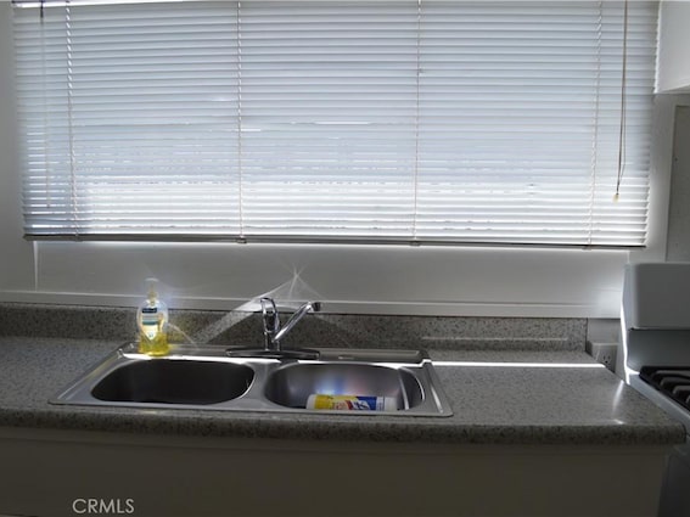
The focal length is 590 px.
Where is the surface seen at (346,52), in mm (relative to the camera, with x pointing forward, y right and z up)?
(1824, 3, 631)

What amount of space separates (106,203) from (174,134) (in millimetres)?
318

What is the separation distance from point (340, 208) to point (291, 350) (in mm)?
463

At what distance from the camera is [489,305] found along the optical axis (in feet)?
6.10

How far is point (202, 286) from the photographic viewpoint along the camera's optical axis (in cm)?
191

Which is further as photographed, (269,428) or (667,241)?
(667,241)

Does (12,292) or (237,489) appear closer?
(237,489)

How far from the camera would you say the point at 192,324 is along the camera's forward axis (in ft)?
6.19

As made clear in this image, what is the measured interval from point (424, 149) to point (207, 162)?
2.22ft

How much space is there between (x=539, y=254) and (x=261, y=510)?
112cm

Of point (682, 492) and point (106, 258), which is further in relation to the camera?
point (106, 258)

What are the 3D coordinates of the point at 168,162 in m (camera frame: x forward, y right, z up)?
(1.87, -0.56, 0.30)

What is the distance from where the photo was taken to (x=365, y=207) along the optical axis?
6.07 ft

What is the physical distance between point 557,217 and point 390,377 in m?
0.71

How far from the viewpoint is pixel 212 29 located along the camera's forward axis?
183 centimetres

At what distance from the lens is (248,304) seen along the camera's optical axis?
6.21 ft

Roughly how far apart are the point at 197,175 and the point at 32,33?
704mm

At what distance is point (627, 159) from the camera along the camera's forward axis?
1831 millimetres

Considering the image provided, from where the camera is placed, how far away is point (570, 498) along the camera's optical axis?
1353 mm

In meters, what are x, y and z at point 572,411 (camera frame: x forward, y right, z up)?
(1.40, 0.53, -0.36)

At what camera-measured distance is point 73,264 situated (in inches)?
76.3
